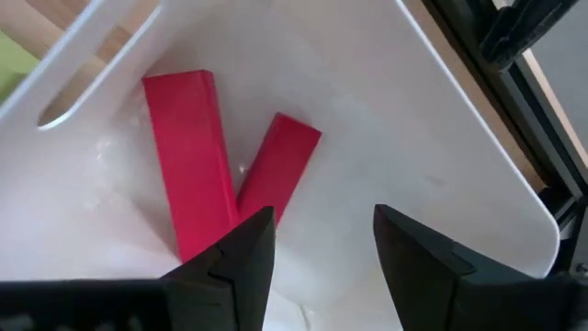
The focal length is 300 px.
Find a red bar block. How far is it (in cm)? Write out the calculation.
Position in the image: (180, 93)
Endpoints: (162, 170), (226, 157)
Apparent size = sqrt((226 - 162)^2 + (170 - 157)^2) = 65 px
Physical size: about 3.1 cm
Depth = focal length * physical size / apparent size = 300 * 3.1 / 65 = 14.3 cm
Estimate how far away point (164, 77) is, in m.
0.133
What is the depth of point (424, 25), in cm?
18.0
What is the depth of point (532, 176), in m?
0.235
